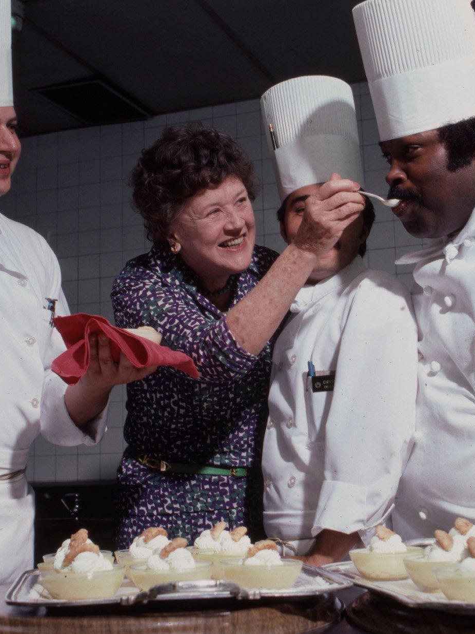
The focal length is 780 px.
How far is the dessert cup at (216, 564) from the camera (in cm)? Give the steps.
Opposite edges: (189, 548), (243, 557)
True size ≈ 7.8 cm
Size in the image = √((243 − 189)² + (557 − 548)²) = 55 px
Distance from the camera = focal length × true size / size in the image = 780 × 7.8 / 55 = 110.6 cm
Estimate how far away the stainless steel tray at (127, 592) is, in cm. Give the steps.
Opposite edges: (9, 588), (350, 583)
True size ≈ 37.8 cm
Size in the image = √((350 − 9)² + (588 − 583)²) = 341 px
Distance from the camera = focal length × true size / size in the image = 780 × 37.8 / 341 = 86.5 cm
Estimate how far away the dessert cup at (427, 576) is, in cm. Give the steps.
Opposite edges: (403, 560), (456, 561)
True size ≈ 6.3 cm
Size in the image = √((456 − 403)² + (561 − 560)²) = 53 px
Distance from the camera = focal length × true size / size in the image = 780 × 6.3 / 53 = 92.7 cm
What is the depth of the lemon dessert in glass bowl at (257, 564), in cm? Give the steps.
Opposite edges: (222, 563), (302, 563)
True size ≈ 9.8 cm
Size in the image = 302 − 222 = 80 px
Distance from the camera = focal length × true size / size in the image = 780 × 9.8 / 80 = 95.6 cm
